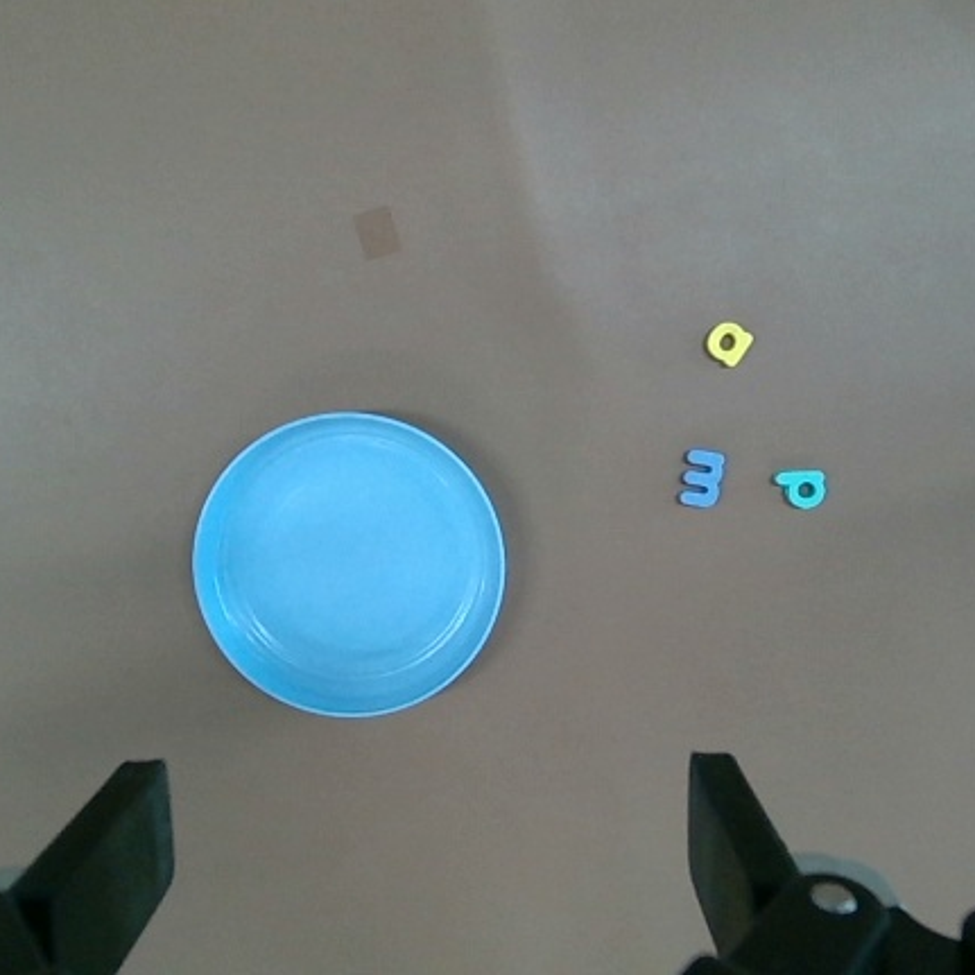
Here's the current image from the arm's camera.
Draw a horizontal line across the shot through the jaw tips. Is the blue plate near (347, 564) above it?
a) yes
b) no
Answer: a
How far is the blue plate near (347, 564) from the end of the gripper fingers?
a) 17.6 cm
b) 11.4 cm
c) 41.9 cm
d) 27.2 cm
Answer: c
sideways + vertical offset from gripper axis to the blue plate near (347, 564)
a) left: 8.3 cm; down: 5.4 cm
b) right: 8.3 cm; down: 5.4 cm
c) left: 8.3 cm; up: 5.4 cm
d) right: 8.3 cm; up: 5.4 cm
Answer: a
